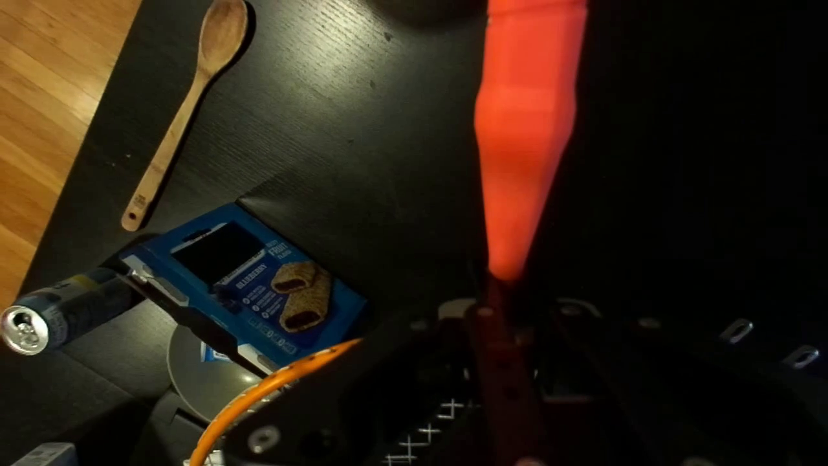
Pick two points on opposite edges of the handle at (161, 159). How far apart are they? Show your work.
True span ~ 20.9 cm
Endpoints: (126, 230), (205, 75)
Apparent span = sqrt((205 - 126)**2 + (230 - 75)**2) = 174 px
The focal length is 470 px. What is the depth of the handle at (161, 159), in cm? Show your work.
Distance = focal length * true span / apparent span = 470 * 20.9 / 174 = 56.5 cm
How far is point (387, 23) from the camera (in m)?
0.49
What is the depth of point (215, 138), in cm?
53.8
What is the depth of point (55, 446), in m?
0.66
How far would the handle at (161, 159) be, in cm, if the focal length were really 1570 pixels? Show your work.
Distance = focal length * true span / apparent span = 1570 * 20.9 / 174 = 188.6 cm
